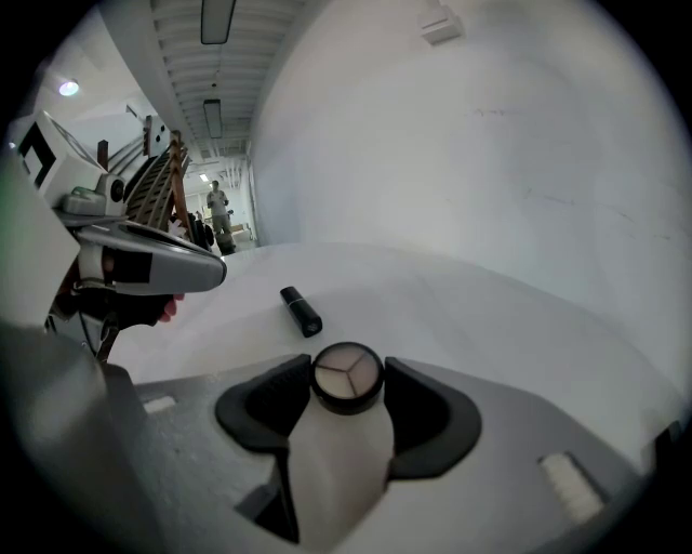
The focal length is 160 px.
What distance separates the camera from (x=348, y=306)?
0.194 metres

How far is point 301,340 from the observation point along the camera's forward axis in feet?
0.474

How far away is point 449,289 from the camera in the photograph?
0.221m

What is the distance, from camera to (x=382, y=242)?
499 millimetres

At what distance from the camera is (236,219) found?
3.318 metres

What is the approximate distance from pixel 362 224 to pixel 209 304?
0.490m

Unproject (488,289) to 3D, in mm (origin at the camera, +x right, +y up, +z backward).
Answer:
(224, -21, -213)

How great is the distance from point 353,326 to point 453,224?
12.41 inches

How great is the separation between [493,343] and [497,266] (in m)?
0.220

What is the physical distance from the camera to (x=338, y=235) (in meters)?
0.690

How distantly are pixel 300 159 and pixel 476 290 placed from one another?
1029 mm

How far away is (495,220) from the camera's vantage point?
0.237m

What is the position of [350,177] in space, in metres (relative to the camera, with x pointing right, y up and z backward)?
(0.011, 0.347, -0.526)

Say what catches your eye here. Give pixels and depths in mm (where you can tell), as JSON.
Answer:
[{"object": "lipstick", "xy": [303, 311], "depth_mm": 153}, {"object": "small round compact", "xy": [347, 377], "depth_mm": 94}, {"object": "person", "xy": [221, 213]}]

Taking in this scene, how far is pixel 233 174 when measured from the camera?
9.989 ft

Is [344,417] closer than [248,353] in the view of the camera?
Yes

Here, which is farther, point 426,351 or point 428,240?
point 428,240

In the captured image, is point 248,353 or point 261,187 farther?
point 261,187
